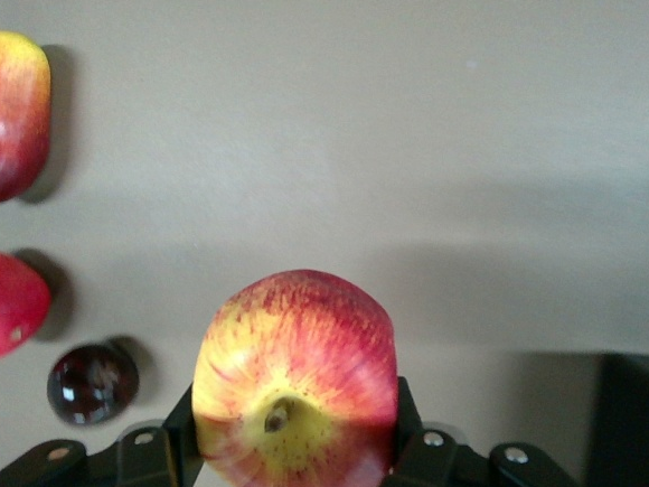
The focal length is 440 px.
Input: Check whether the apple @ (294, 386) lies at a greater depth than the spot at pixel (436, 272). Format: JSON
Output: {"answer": false}
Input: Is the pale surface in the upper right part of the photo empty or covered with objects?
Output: Empty.
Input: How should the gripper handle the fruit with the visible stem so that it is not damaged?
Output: Grip gently to avoid bruising.
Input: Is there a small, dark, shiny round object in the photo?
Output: Yes, a small, dark, shiny round object is visible.
